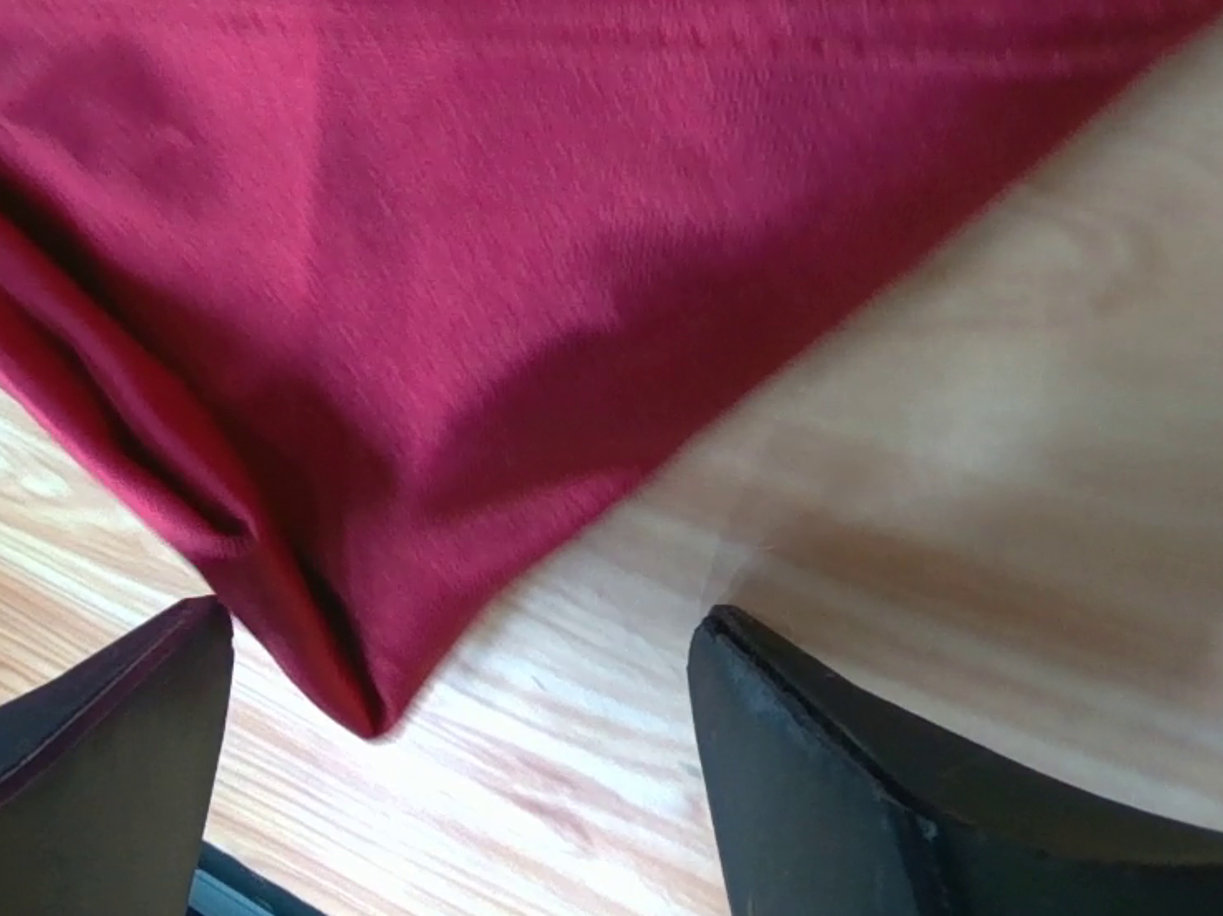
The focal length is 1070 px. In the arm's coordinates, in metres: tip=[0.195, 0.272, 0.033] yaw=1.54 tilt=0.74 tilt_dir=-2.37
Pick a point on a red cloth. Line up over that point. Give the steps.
Red cloth: pixel (377, 199)
Where the gripper would land: (530, 578)
Offset right in the image ~ -0.025 m
Offset up in the image ~ 0.056 m
Image right, in the arm's axes = (cos(yaw), sin(yaw)) = (cos(1.54), sin(1.54)) = (0.031, 1.000)
Image up, in the arm's axes = (-sin(yaw), cos(yaw)) = (-1.000, 0.031)
Move = offset right * image right + offset up * image up = -0.025 * (0.031, 1.000) + 0.056 * (-1.000, 0.031) = (-0.057, -0.023) m
Target = tip + move = (0.195, 0.272) + (-0.057, -0.023) = (0.138, 0.249) m
Distance to move = sqrt((-0.057)**2 + (-0.023)**2) = 0.061 m
Lined up before the move (within 0.02 m)? 0.061 >= 0.02, so no
